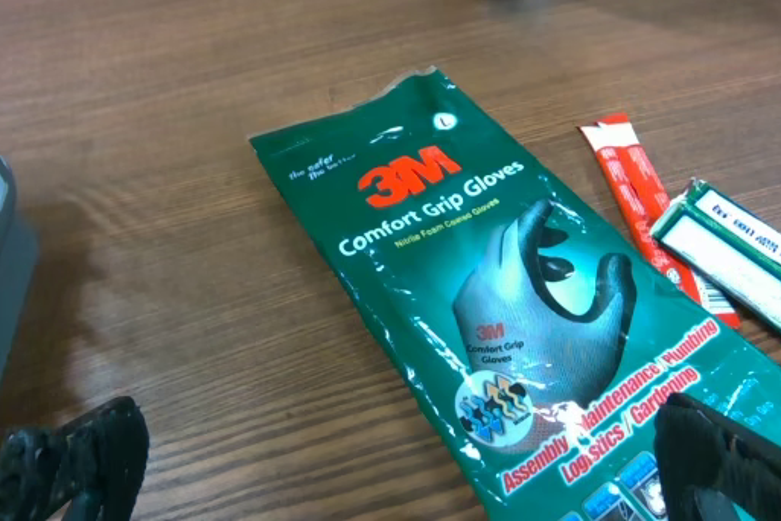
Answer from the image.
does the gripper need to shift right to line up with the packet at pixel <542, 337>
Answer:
yes
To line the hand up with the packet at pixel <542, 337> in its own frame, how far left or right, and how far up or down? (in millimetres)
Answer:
right by 61; down by 58
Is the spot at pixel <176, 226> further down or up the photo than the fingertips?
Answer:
up
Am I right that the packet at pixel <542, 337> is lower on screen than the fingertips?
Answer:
no
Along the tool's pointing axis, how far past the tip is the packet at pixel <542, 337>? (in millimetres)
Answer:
107
